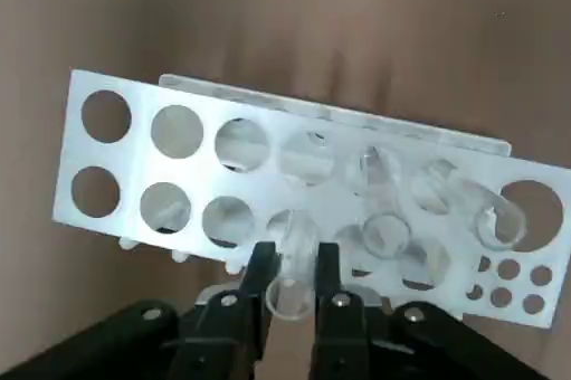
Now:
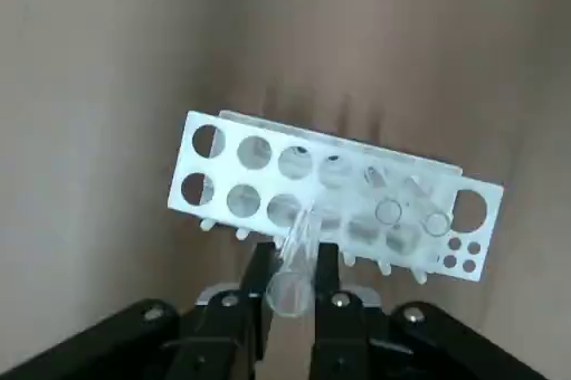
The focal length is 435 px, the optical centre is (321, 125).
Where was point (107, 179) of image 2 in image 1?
[24, 174]
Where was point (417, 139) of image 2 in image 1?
[443, 104]
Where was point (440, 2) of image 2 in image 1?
out of view
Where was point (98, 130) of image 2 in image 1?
[7, 109]
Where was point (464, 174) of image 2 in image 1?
[516, 155]
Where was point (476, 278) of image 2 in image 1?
[545, 324]
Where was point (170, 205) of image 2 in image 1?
[56, 216]
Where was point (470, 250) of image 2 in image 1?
[536, 280]
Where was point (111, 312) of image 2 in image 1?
[41, 348]
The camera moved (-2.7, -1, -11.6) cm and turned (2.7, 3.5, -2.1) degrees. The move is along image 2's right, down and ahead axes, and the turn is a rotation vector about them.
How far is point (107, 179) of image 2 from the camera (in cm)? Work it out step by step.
Match in image 1: (24, 174)
Lens distortion: small
Corrected for the turn = (24, 174) rotated by (-2.7, -3.5, 2.1) degrees = (-21, 186)
Disparity in x = -21 - 107 = -128 px
Pixels from centre = -21 - 321 = -342 px
Depth = (focal length · move right - pixels from centre · move ahead) / disparity = (435 · (-2.7) - (-342) · (-11.6)) / (-128) = (-1174.5 - 3967.2) / (-128) = -5141.7 / (-128) = 40.2 cm
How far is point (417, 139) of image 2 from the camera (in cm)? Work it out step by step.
Match in image 1: (443, 104)
Lens distortion: small
Corrected for the turn = (443, 104) rotated by (-2.7, -3.5, 2.1) degrees = (415, 129)
Disparity in y = 129 - 139 = -10 px
Pixels from centre = 129 - 125 = 4 px
Depth = (focal length · move down - pixels from centre · move ahead) / disparity = (435 · (-1) - 4 · (-11.6)) / (-10) = (-435 - (-46.4)) / (-10) = -388.6 / (-10) = 38.9 cm
